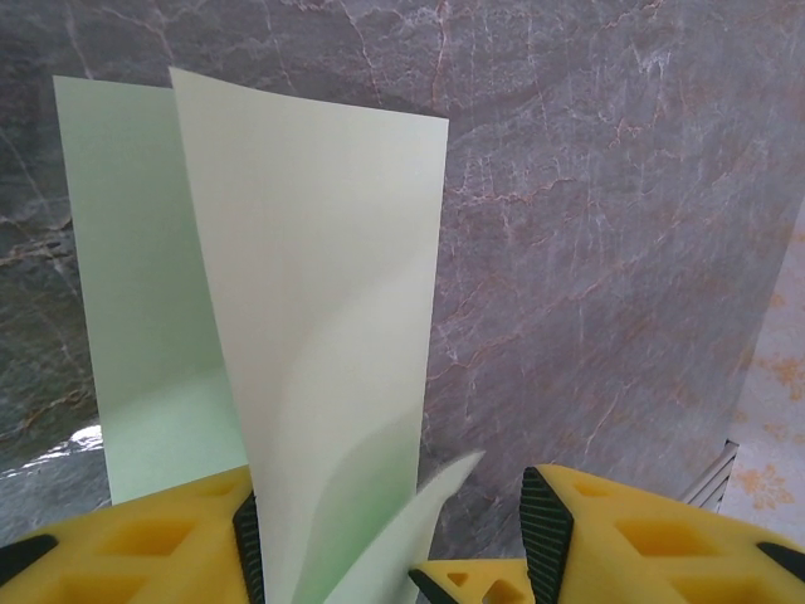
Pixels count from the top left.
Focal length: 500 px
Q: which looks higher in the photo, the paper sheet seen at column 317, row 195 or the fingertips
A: the paper sheet seen at column 317, row 195
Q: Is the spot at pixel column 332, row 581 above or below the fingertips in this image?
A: below
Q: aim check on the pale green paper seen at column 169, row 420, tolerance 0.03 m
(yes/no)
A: no
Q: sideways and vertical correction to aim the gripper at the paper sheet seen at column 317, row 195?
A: left: 0.021 m / up: 0.043 m
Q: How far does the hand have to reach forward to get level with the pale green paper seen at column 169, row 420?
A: roughly 0.019 m
